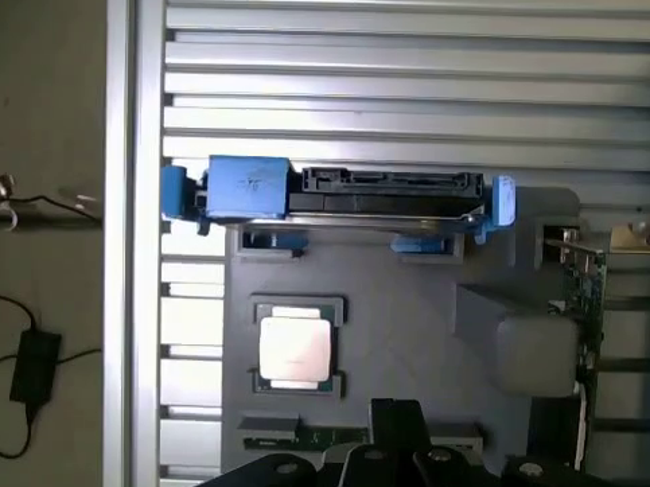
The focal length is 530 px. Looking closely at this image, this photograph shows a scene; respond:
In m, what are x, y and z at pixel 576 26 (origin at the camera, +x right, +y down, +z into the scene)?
(0.155, -0.134, 0.322)

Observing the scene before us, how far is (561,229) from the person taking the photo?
0.28 metres

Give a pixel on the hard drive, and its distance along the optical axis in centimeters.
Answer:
[388, 187], 17.7 centimeters

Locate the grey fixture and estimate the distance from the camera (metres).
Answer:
(393, 326), 0.323 metres

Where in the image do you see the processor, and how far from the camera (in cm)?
(302, 349), 31.4 cm

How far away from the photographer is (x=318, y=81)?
335 mm

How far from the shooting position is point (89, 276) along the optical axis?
3.923 ft

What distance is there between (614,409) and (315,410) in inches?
7.46

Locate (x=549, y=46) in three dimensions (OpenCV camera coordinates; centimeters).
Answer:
(13.9, -12.2, 32.4)

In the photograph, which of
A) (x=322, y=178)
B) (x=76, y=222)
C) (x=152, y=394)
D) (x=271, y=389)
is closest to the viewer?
(x=322, y=178)

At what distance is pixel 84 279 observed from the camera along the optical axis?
1.20m

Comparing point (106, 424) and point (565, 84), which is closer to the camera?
point (565, 84)

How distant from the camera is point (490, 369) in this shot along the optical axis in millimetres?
202

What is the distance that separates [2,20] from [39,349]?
0.74 meters

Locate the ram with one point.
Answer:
(327, 437)

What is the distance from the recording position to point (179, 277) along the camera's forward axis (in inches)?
13.49

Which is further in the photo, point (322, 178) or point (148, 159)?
point (148, 159)

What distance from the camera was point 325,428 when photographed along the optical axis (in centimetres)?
32.3

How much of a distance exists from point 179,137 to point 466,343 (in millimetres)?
220

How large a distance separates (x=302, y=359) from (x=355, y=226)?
15.2 cm

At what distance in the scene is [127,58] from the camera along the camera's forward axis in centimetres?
34.9
